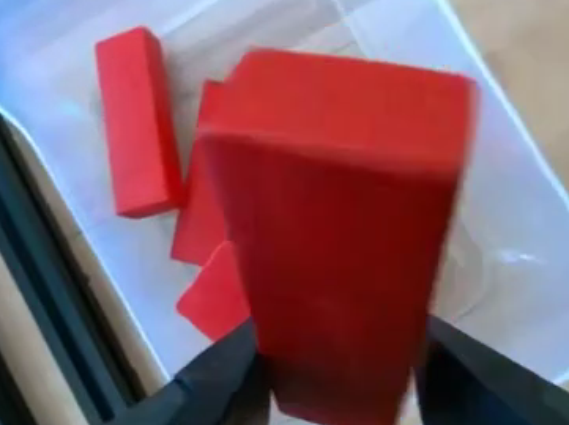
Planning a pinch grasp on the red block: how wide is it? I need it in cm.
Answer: 2.7 cm
